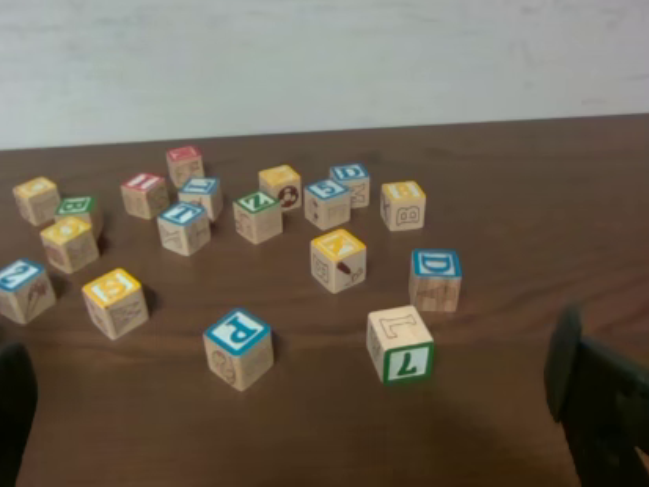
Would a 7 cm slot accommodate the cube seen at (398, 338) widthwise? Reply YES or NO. YES
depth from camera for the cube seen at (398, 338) 29 cm
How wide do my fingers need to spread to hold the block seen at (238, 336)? 4 cm
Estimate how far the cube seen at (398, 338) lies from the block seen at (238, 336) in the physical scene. 9 cm
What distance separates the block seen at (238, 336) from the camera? 30 cm
